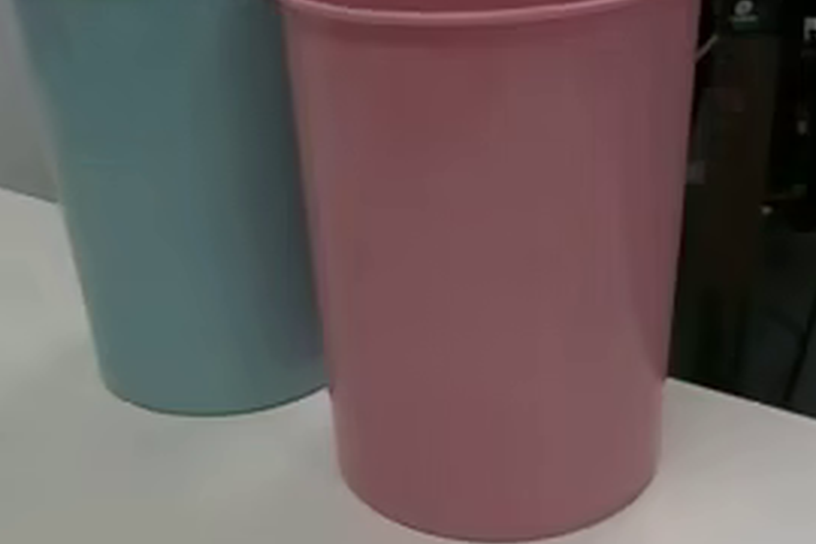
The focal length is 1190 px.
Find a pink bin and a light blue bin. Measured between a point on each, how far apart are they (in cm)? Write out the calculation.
Pink bin: pixel (497, 170), depth ≈ 40.9 cm
Light blue bin: pixel (158, 77), depth ≈ 50.9 cm
Offset across the image ≈ 14.3 cm
Depth offset = 50.9 - 40.9 = 10.0 cm
Straight-line distance = √(offset across the image² + depth offset²) = √(14.3² + 10.0²) = 17.4 cm
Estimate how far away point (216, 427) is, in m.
0.598
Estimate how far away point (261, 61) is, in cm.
51.6
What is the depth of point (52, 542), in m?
0.529
